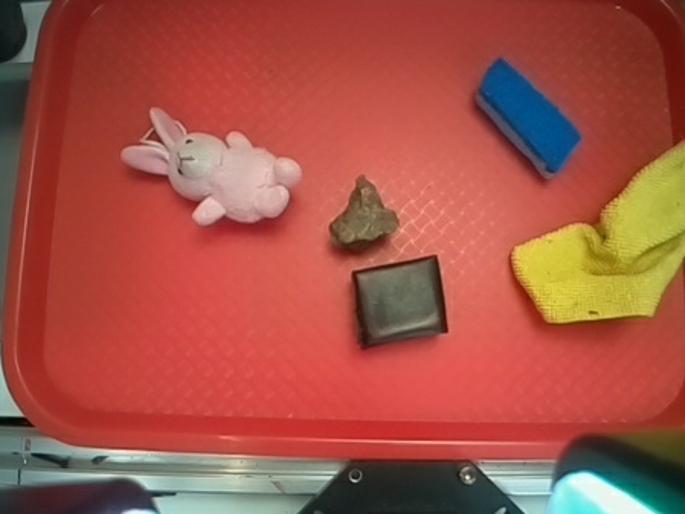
the depth at the brown rock (mm)? Tell me briefly.
Answer:
Maybe 278 mm.
Locate a black block with one point.
Answer:
(401, 301)
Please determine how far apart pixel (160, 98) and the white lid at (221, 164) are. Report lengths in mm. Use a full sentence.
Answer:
This image doesn't seem to have a white lid in it.
Find the depth of pixel (676, 345). Report lengths in mm. Tell me briefly.
Answer:
272 mm.
